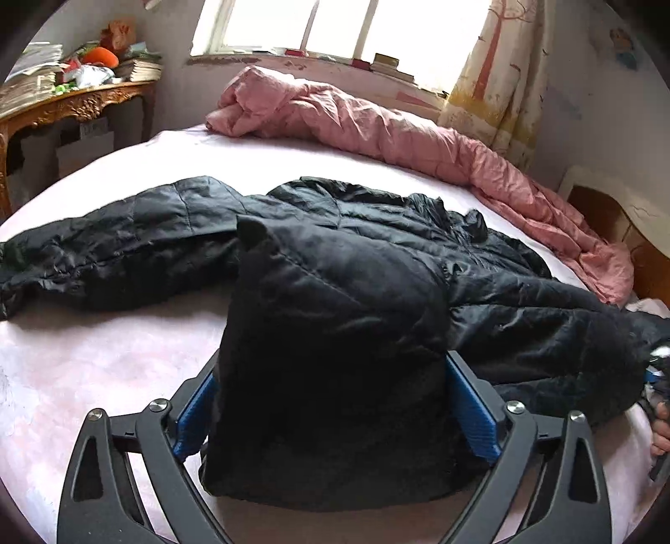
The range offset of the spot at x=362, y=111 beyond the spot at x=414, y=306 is 626 mm.
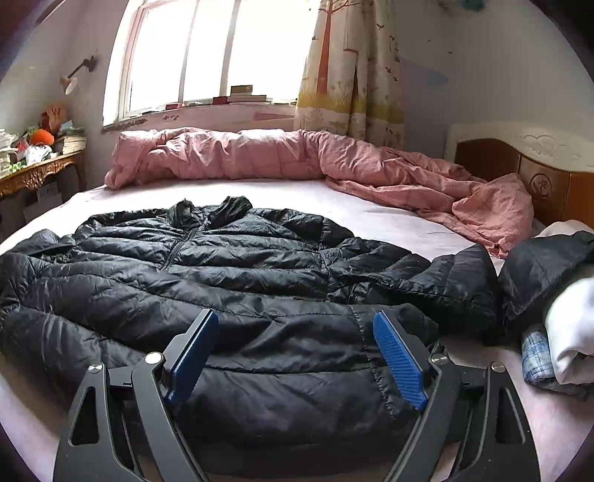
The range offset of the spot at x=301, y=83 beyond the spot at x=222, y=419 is 821 mm.
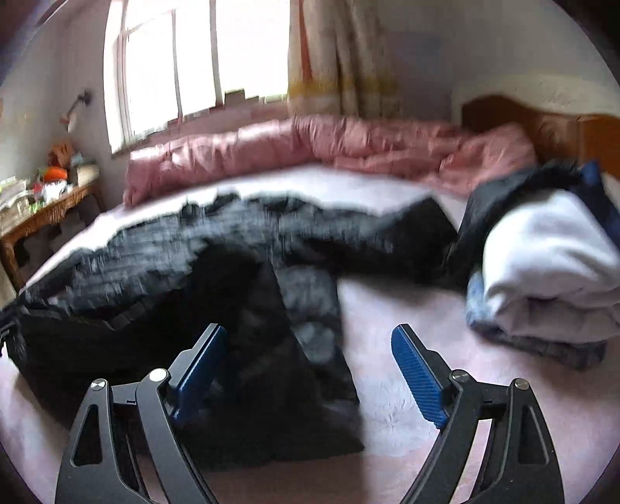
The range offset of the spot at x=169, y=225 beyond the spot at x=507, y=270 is 317 mm.
